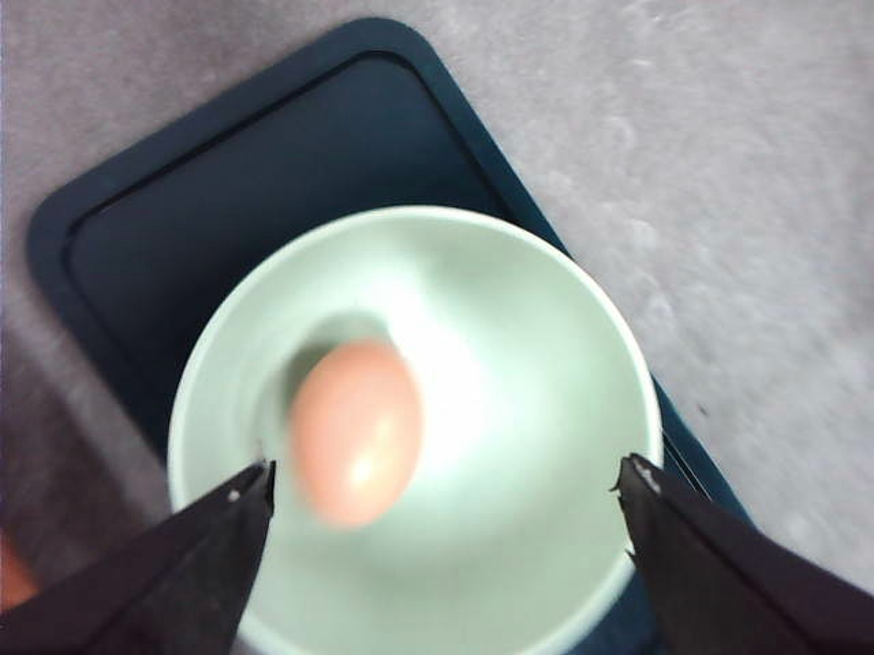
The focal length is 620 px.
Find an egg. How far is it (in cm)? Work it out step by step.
Location: (357, 405)
Edges: (356, 341), (356, 526)
Size in the image = 526 - 341 = 185 px
Actual size ≈ 6.0 cm
Depth = focal length · actual size / size in the image = 620 · 6.0 / 185 = 20.1 cm
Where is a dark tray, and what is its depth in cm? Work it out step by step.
Location: (359, 123)
Edges: (85, 348), (479, 122)
Size in the image = √((479 - 85)² + (348 - 122)²) = 454 px
Actual size ≈ 16.2 cm
Depth = focal length · actual size / size in the image = 620 · 16.2 / 454 = 22.1 cm
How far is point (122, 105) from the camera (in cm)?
22.6
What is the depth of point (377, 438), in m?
0.202
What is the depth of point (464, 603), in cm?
19.4
